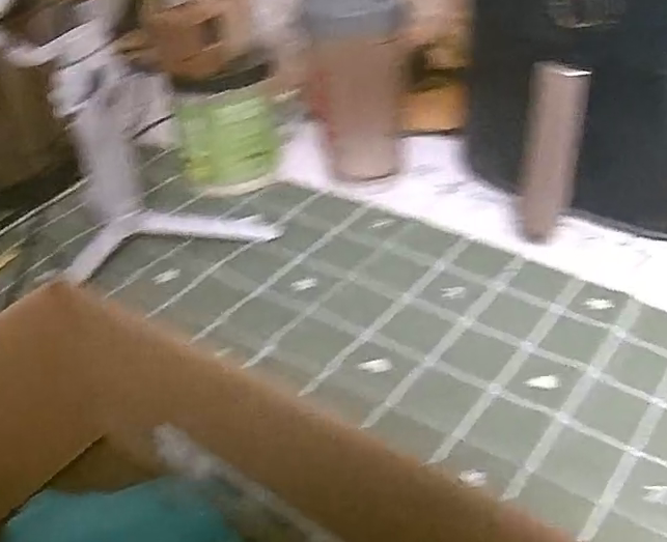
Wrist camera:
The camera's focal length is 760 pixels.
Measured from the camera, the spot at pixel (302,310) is 0.558 m away.
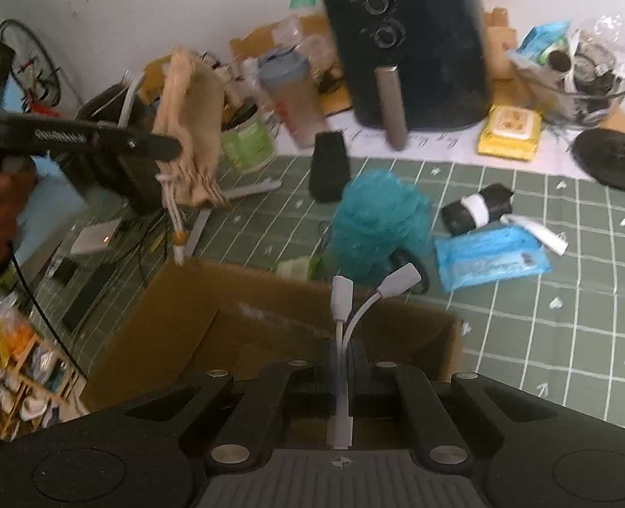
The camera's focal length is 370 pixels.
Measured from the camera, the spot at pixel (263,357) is 0.402 m away.
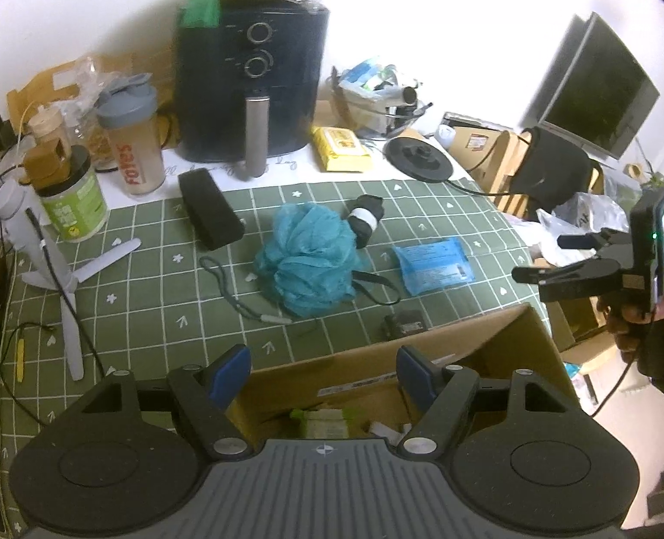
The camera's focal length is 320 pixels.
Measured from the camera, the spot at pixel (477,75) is 0.858 m away.
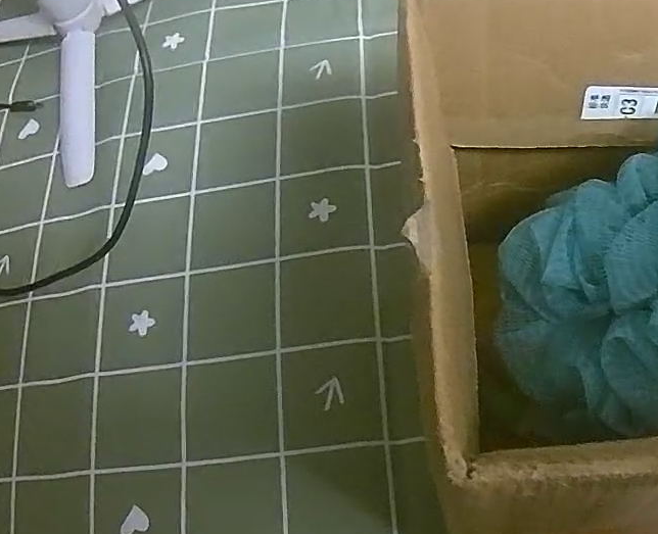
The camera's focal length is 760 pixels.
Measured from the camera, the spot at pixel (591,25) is 0.239 m away.
